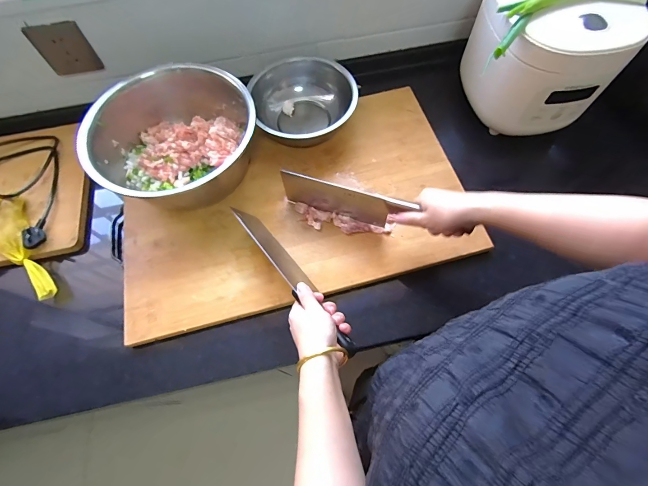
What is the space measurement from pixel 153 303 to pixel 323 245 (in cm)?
28.6

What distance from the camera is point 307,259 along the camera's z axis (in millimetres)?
546

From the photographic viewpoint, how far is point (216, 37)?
673mm

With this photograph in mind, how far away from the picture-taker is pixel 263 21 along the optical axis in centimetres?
66.2

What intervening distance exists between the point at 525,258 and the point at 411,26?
519 millimetres

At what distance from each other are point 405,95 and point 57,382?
0.789 metres

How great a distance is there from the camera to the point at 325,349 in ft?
1.178

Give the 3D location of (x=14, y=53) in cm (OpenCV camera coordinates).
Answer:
(-54.4, -33.2, 58.0)

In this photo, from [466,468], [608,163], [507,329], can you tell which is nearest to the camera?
[466,468]

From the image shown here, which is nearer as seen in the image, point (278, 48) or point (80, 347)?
point (80, 347)

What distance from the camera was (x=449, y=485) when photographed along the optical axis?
0.550ft

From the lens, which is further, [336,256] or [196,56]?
[196,56]

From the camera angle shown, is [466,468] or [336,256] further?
[336,256]

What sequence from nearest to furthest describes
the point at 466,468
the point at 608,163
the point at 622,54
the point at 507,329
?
the point at 466,468 < the point at 507,329 < the point at 622,54 < the point at 608,163

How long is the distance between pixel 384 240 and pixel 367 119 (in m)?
0.271

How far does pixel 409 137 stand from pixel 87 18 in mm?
599

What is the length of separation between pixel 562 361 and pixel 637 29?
0.578 meters

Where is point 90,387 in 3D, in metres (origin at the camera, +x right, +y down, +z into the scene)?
(-0.348, 0.215, 0.493)

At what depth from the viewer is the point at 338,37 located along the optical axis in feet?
2.272

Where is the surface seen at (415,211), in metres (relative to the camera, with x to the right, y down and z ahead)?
(0.131, -0.045, 0.470)

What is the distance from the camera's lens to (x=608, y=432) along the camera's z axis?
0.505 ft

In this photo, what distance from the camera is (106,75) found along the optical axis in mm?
643

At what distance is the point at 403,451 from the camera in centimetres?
19.7
